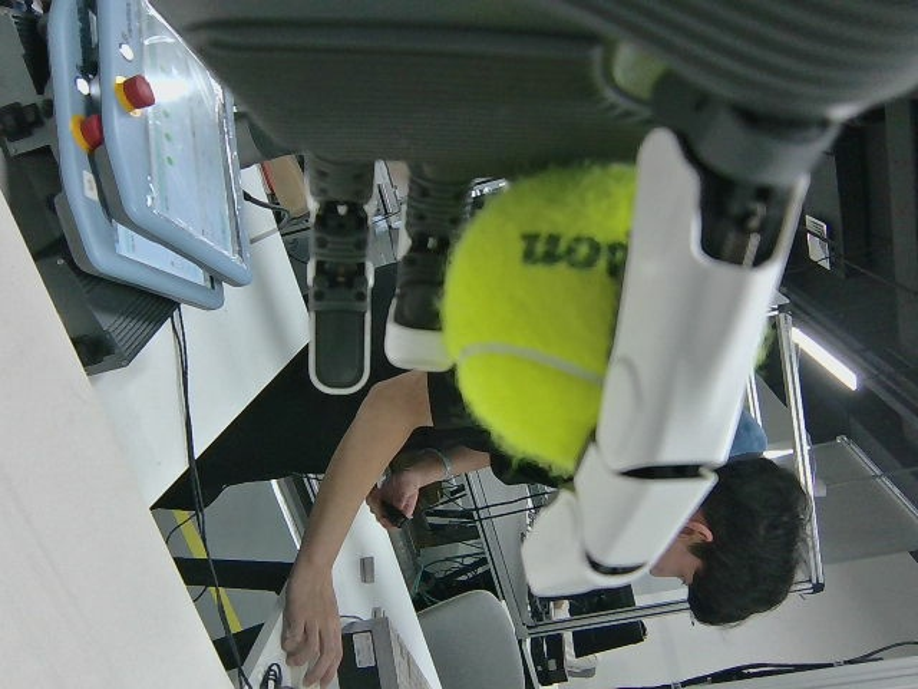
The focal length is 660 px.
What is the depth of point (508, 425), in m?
0.116
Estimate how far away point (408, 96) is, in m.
0.088
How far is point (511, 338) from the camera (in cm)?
10.8
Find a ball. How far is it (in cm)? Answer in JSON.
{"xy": [554, 309], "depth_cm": 10.4}
